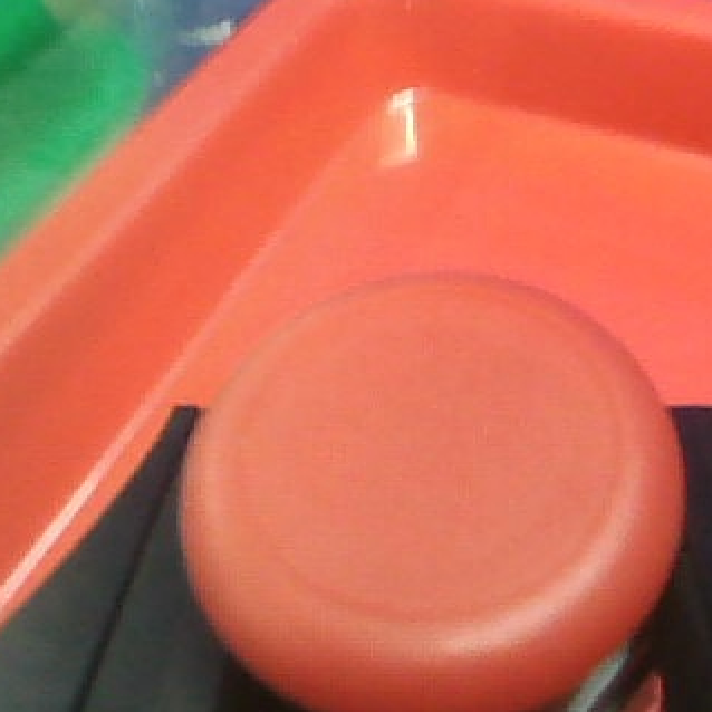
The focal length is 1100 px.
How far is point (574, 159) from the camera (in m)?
0.253
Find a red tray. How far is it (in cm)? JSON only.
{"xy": [429, 141], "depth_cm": 25.9}
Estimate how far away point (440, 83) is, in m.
0.267
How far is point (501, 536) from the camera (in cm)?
8.0
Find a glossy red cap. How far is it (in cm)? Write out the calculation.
Pixel: (434, 498)
Edge pixels: (272, 689), (594, 324)
Span in pixels = sqrt((594 - 272)^2 + (689 - 324)^2) = 487 px
Actual span: about 3.9 cm
Distance = focal length * actual span / span in pixels = 1100 * 3.9 / 487 = 8.8 cm
